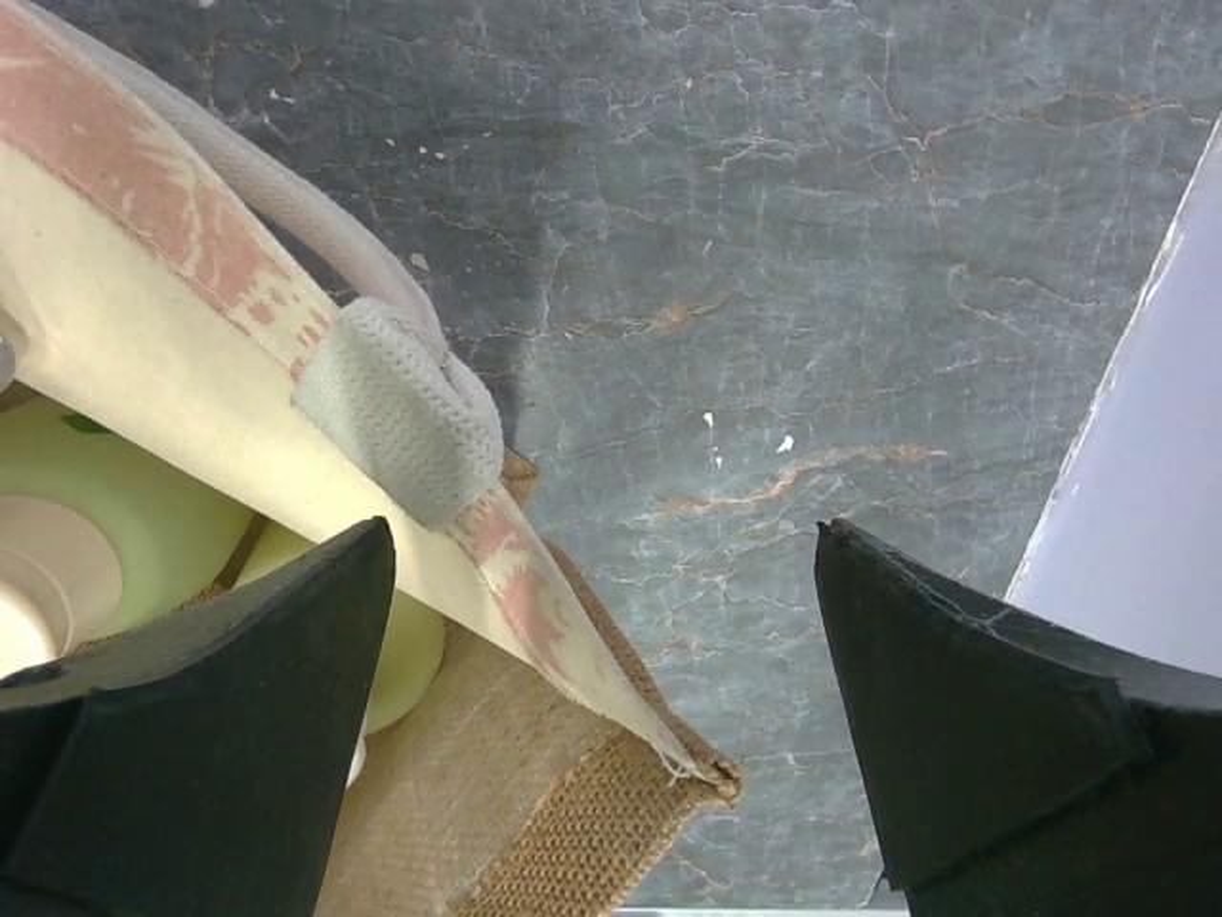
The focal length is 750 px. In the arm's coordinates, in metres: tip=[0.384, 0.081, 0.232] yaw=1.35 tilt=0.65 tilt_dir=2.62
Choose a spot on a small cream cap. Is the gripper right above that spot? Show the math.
Small cream cap: pixel (62, 574)
Where the gripper would land: (503, 377)
Gap right in the picture ≈ -0.124 m
Gap up in the picture ≈ -0.020 m
Picture right, in the arm's axes = (cos(yaw), sin(yaw)) = (cos(1.35), sin(1.35)) = (0.219, 0.976)
Picture up, in the arm's axes = (-sin(yaw), cos(yaw)) = (-0.976, 0.219)
Move = gap right × picture right + gap up × picture up = -0.124 × (0.219, 0.976) + (-0.020) × (-0.976, 0.219) = (-0.008, -0.125) m
Target = tip + move = (0.384, 0.081) + (-0.008, -0.125) = (0.376, -0.044) m
Length of the move = √((-0.008)² + (-0.125)²) = 0.125 m
Lined up (within 0.02 m)? 0.125 ≥ 0.02, so no
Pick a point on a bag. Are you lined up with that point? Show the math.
Bag: pixel (541, 778)
Where the gripper would land: (503, 377)
Gap right in the picture ≈ -0.012 m (measured in the arm's xy plane; from this camera angle, the point appears right of the landing spot)
Gap up in the picture ≈ -0.067 m
Picture right, in the arm's axes = (cos(yaw), sin(yaw)) = (cos(1.35), sin(1.35)) = (0.219, 0.976)
Picture up, in the arm's axes = (-sin(yaw), cos(yaw)) = (-0.976, 0.219)
Move = gap right × picture right + gap up × picture up = -0.012 × (0.219, 0.976) + (-0.067) × (-0.976, 0.219) = (0.063, -0.026) m
Target = tip + move = (0.384, 0.081) + (0.063, -0.026) = (0.447, 0.055) m
Length of the move = √(0.063² + (-0.026)²) = 0.068 m
Lined up (within 0.02 m)? 0.068 ≥ 0.02, so no
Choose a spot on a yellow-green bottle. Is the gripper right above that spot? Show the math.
Yellow-green bottle: pixel (111, 535)
Where the gripper would land: (503, 377)
Gap right in the picture ≈ -0.120 m
Gap up in the picture ≈ -0.018 m
Picture right, in the arm's axes = (cos(yaw), sin(yaw)) = (cos(1.35), sin(1.35)) = (0.219, 0.976)
Picture up, in the arm's axes = (-sin(yaw), cos(yaw)) = (-0.976, 0.219)
Move = gap right × picture right + gap up × picture up = -0.120 × (0.219, 0.976) + (-0.018) × (-0.976, 0.219) = (-0.009, -0.121) m
Target = tip + move = (0.384, 0.081) + (-0.009, -0.121) = (0.375, -0.040) m
Length of the move = √((-0.009)² + (-0.121)²) = 0.121 m
Lined up (within 0.02 m)? 0.121 ≥ 0.02, so no
